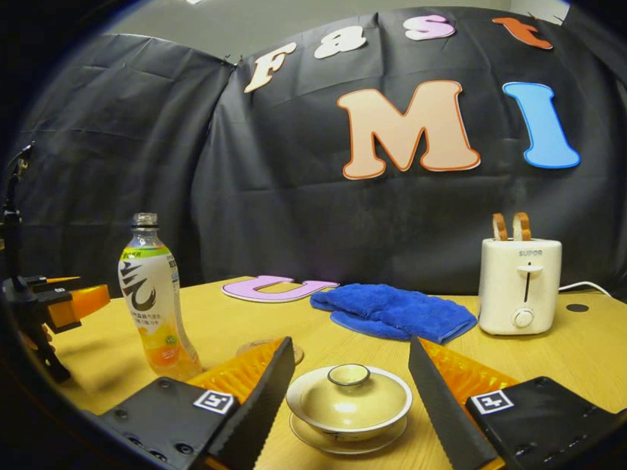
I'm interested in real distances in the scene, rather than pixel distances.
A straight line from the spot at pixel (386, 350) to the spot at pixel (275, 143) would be 35in long.
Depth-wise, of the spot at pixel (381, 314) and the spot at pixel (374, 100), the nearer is the spot at pixel (381, 314).
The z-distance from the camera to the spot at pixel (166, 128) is 36in.
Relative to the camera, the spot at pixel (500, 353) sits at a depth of 9in.
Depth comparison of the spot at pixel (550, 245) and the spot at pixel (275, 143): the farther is the spot at pixel (275, 143).
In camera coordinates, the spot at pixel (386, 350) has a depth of 13in.
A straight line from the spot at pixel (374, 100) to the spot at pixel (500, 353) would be 31in long.
